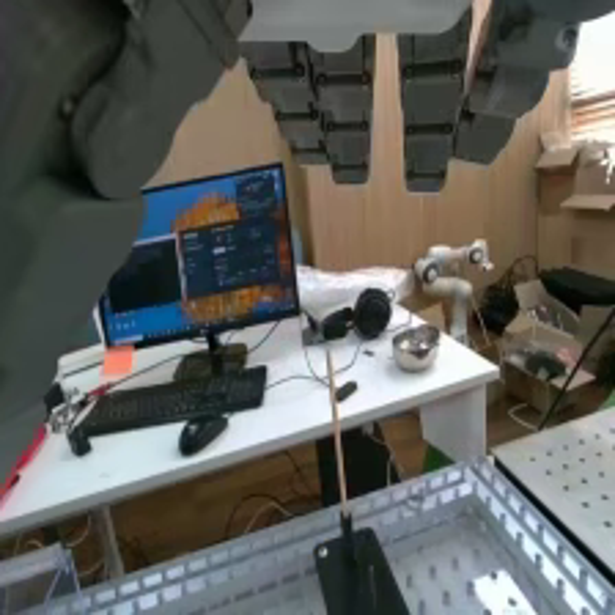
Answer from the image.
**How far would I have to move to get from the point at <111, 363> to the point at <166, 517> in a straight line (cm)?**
103.0 cm

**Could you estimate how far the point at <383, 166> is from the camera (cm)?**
256.0 cm

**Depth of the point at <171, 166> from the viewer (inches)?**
97.7 in

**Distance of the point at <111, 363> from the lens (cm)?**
100.1 cm

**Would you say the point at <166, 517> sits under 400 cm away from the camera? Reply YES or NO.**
YES

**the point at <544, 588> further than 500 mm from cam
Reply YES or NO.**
NO

